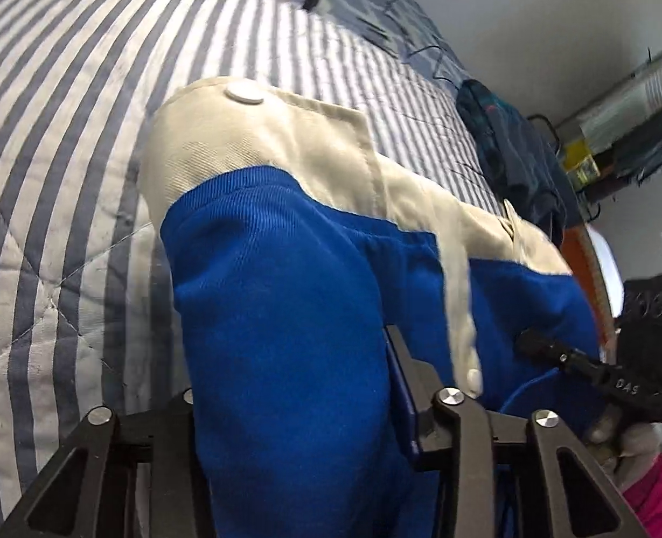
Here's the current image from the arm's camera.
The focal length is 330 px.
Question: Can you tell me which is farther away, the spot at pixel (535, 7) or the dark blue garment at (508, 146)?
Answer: the spot at pixel (535, 7)

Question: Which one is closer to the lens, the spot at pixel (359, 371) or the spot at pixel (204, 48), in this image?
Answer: the spot at pixel (359, 371)

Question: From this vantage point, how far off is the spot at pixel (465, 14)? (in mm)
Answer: approximately 1220 millimetres

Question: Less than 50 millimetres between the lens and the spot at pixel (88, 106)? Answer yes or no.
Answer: no

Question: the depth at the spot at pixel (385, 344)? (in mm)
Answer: approximately 96 millimetres

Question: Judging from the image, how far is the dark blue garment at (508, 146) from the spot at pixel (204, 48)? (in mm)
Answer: approximately 406 millimetres

